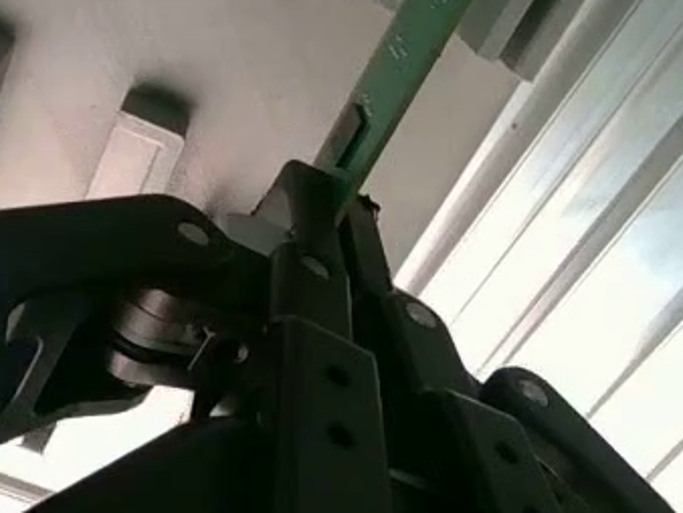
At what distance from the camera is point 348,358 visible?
10.0 centimetres

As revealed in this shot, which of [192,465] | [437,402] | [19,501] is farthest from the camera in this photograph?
[19,501]

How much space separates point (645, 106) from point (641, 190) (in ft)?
0.08

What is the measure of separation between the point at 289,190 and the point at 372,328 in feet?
0.11

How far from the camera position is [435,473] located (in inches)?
3.87

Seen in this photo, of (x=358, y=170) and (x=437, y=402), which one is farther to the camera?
(x=358, y=170)

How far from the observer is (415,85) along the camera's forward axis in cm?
16.0

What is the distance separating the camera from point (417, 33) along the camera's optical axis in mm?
161

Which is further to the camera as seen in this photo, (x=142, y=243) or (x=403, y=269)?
(x=403, y=269)

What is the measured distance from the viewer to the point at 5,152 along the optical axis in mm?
203

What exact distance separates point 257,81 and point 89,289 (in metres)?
0.12

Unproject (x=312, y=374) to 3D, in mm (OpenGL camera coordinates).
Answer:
(-4, -14, -92)

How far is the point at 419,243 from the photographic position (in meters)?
0.24

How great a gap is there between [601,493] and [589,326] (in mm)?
154

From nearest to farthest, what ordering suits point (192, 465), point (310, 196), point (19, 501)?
1. point (192, 465)
2. point (310, 196)
3. point (19, 501)

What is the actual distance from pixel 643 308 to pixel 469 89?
9.7 centimetres

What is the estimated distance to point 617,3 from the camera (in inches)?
8.24

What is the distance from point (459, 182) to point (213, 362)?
12.9 cm

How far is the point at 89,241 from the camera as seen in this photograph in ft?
0.33

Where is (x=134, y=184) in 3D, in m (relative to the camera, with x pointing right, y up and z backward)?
(-0.054, 0.019, -0.203)

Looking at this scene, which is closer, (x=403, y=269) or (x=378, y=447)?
(x=378, y=447)

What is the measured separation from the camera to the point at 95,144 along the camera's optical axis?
0.672 feet

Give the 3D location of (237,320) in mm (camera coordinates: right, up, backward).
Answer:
(-15, -9, -115)
